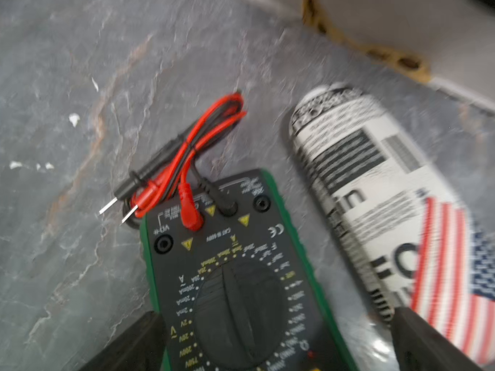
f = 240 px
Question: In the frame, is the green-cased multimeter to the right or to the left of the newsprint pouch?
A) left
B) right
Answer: A

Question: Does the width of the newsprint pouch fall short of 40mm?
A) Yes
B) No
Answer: B

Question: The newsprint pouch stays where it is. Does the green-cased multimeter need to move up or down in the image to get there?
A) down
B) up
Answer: B

